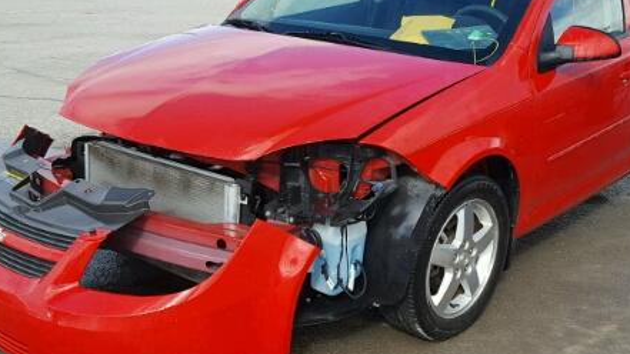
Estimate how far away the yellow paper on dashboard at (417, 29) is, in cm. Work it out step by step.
Opposite edges: (390, 38), (454, 19)
Real size ≈ 30.3 cm
Size in the image = √((454 − 390)² + (38 − 19)²) = 67 px
Focal length ≈ 950 px
Distance from the camera = focal length × real size ÷ size in the image = 950 × 30.3 ÷ 67 = 429.6 cm
